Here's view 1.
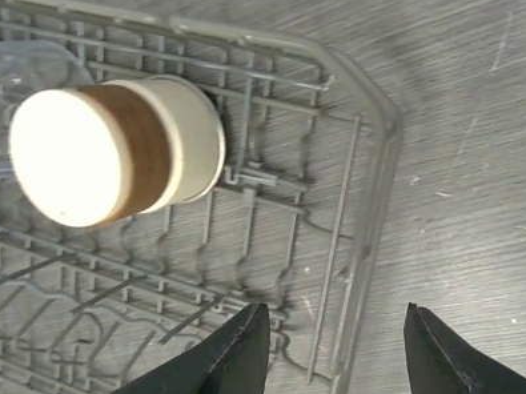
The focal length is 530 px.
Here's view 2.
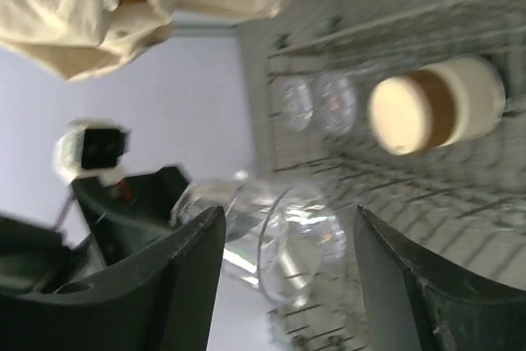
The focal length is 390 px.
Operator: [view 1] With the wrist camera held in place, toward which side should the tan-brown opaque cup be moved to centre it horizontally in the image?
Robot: Right.
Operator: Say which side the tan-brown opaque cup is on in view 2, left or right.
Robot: Right.
